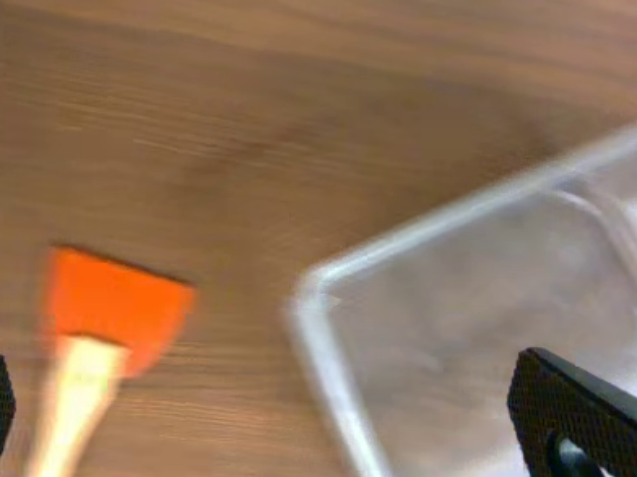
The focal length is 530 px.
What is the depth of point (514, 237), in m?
0.432
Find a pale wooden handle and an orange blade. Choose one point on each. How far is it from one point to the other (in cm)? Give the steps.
Pale wooden handle: at (85, 375), depth ≈ 33.6 cm
Orange blade: at (117, 304), depth ≈ 35.9 cm
Gap in the image plane ≈ 4.4 cm
Depth gap = 35.9 − 33.6 = 2.3 cm
Distance = √(gap in the image plane² + depth gap²) = √(4.4² + 2.3²) = 5.0 cm
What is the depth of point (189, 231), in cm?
38.6
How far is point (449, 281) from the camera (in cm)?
41.0
